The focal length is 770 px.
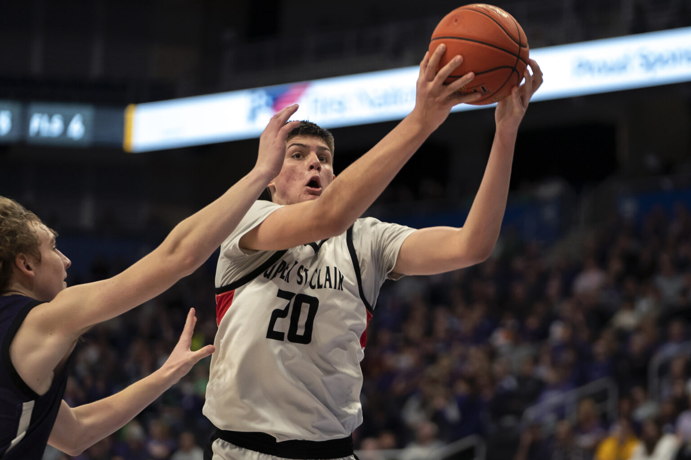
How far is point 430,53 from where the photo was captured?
2855 millimetres

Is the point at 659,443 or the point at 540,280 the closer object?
the point at 659,443

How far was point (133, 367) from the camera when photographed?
15.1m

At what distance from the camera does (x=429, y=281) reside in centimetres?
1658

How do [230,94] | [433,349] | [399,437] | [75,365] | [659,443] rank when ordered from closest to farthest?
[659,443] → [399,437] → [433,349] → [75,365] → [230,94]

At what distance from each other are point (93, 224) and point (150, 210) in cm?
185

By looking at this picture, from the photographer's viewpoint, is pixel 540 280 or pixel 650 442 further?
pixel 540 280

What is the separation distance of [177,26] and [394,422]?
18083 millimetres

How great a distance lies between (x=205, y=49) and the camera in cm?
2512

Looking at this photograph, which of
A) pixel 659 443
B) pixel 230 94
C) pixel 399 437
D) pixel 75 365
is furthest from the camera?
pixel 230 94

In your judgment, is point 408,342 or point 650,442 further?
point 408,342

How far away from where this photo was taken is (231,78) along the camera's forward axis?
70.6ft

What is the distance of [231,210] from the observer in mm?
2617

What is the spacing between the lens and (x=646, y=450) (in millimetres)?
8883

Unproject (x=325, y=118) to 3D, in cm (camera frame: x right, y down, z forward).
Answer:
(-49, -264, 1816)

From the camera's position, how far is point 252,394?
324 centimetres

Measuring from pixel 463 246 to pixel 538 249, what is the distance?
1354 centimetres

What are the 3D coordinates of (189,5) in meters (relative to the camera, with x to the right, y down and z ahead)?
(-5.16, -7.43, 25.34)

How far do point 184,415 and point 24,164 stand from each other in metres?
14.1

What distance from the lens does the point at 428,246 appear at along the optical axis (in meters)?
3.42

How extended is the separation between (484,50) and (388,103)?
14770mm

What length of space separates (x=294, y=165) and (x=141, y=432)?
33.8ft

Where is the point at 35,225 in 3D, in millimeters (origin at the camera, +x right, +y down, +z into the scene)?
(-1130, -16, 2791)
